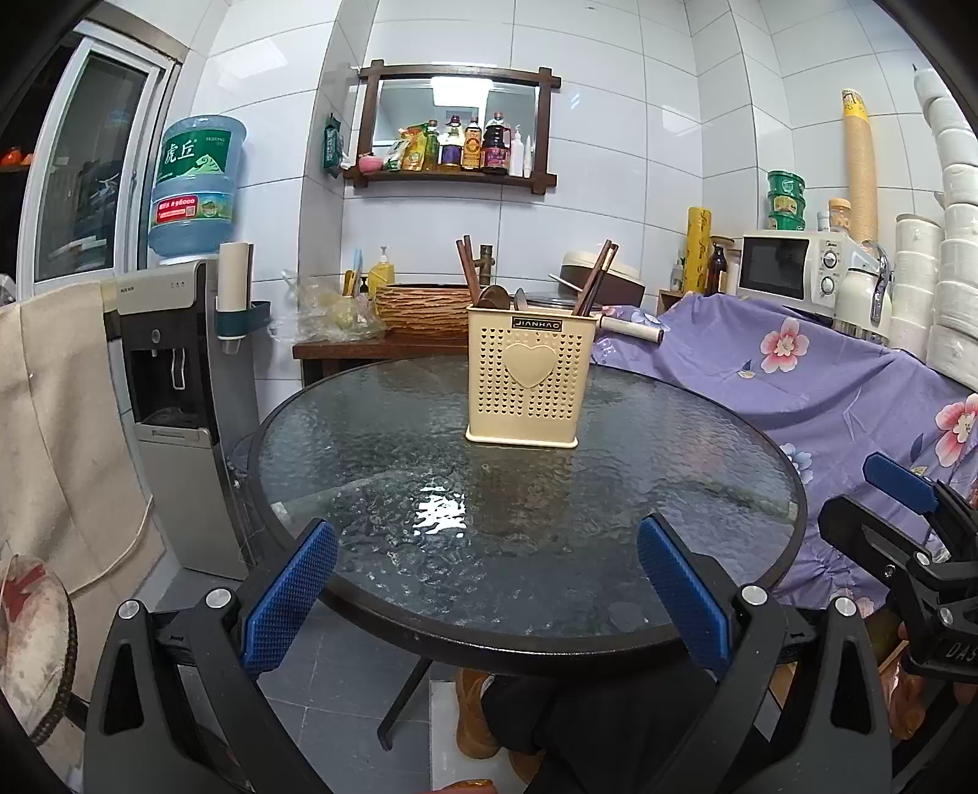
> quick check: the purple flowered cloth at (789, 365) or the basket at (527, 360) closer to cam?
The basket
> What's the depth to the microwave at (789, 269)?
30.9 inches
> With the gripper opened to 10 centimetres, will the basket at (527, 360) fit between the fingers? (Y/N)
N
